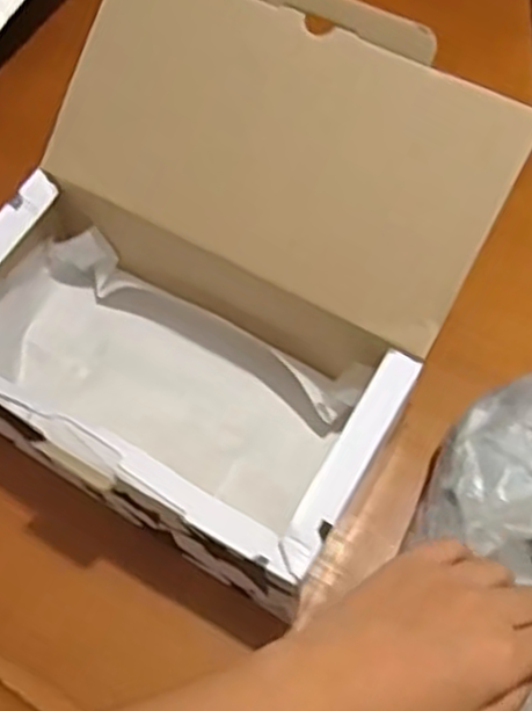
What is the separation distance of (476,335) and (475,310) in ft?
0.067

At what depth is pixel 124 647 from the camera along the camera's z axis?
0.519 m

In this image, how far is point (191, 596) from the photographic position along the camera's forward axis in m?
0.528

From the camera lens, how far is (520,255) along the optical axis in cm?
63.2

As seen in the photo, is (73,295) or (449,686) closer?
(449,686)

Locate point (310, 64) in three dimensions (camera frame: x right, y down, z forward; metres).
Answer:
(0.025, -0.167, 0.503)

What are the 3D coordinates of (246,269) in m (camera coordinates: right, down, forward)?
(-0.012, -0.052, 0.528)

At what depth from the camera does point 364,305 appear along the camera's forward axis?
50.4cm

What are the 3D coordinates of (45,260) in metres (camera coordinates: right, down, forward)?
(-0.158, -0.068, 0.617)

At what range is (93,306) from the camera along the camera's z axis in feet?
2.048

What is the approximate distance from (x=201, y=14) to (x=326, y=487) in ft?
0.947

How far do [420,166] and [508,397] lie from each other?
152mm

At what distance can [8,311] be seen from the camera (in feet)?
1.946

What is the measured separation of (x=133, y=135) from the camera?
1.782ft

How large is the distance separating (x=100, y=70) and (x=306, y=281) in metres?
0.189

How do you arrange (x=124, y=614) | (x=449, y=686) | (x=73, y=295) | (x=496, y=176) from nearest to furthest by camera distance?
(x=449, y=686) → (x=496, y=176) → (x=124, y=614) → (x=73, y=295)

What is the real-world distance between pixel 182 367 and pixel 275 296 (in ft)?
0.342

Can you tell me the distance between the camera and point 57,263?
621 millimetres

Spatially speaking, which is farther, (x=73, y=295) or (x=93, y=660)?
(x=73, y=295)

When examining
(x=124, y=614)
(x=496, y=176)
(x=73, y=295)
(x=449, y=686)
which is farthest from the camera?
(x=73, y=295)

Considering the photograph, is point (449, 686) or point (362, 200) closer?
point (449, 686)

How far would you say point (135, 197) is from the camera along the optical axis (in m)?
0.546

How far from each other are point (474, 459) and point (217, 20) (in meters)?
0.298
